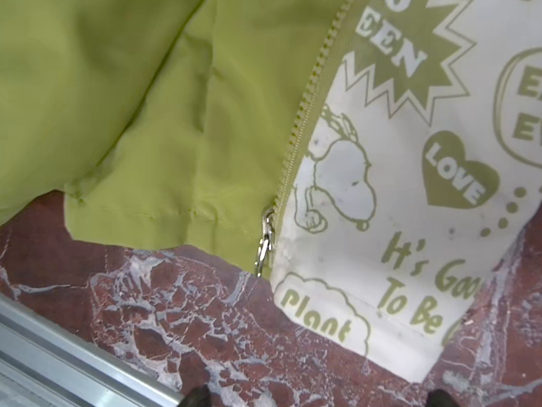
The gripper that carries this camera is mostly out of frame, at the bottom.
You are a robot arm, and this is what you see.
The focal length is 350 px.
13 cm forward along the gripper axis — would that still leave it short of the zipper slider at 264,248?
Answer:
nope
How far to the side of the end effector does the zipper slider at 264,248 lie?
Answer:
2.1 cm to the left
